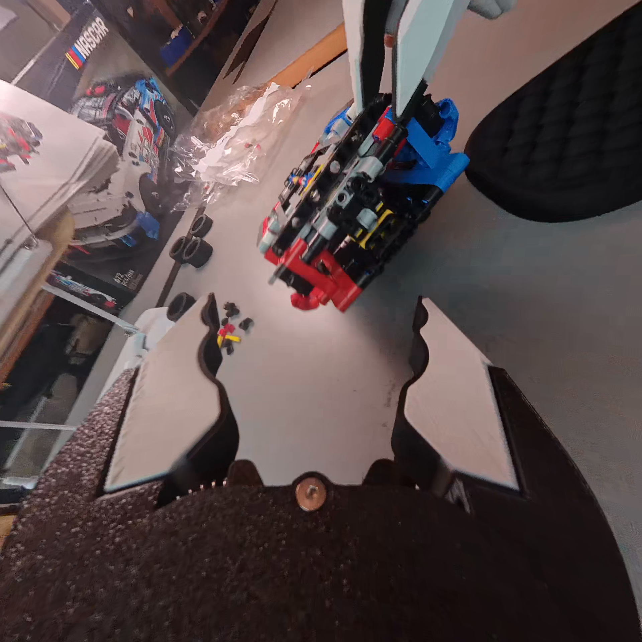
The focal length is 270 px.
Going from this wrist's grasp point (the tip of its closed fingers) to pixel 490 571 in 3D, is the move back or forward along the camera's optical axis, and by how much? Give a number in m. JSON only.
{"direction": "back", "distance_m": 0.110}

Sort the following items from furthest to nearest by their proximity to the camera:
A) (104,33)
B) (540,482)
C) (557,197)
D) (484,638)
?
(104,33) → (557,197) → (540,482) → (484,638)

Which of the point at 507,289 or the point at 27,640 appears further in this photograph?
the point at 507,289

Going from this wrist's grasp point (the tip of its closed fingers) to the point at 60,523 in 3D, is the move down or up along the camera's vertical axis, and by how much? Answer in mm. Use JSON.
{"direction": "down", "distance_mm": 53}

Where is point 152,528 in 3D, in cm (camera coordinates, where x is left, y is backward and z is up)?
(2.9, -4.7, -3.6)

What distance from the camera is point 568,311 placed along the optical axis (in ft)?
0.478

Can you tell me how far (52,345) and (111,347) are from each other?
1.389 metres

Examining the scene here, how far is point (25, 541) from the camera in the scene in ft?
0.158

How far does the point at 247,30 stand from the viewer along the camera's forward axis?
89.6 cm

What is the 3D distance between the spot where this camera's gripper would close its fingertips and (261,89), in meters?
0.564

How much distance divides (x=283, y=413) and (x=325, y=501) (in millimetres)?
178

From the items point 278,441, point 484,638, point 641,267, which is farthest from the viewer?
point 278,441

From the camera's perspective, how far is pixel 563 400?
0.433 feet

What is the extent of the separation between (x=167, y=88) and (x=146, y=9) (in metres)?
3.242

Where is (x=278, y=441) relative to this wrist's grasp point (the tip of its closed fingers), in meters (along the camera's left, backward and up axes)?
(0.034, -0.060, -0.110)

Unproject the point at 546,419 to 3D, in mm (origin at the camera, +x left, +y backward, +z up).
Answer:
(-111, -132, -48)

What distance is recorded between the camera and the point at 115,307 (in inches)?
20.78

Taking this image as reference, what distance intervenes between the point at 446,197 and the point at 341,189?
5.77 inches

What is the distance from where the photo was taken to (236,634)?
37 mm

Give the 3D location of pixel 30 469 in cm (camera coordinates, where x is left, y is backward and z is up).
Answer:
(243.2, -225.3, -124.6)

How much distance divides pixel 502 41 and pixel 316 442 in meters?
0.403

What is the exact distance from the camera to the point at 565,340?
0.141m

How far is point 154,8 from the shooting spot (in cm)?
239.6

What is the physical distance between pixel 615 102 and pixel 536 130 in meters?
0.036

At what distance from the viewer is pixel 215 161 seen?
0.468 m

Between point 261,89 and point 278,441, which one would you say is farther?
point 261,89

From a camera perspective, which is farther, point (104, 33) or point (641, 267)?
point (104, 33)
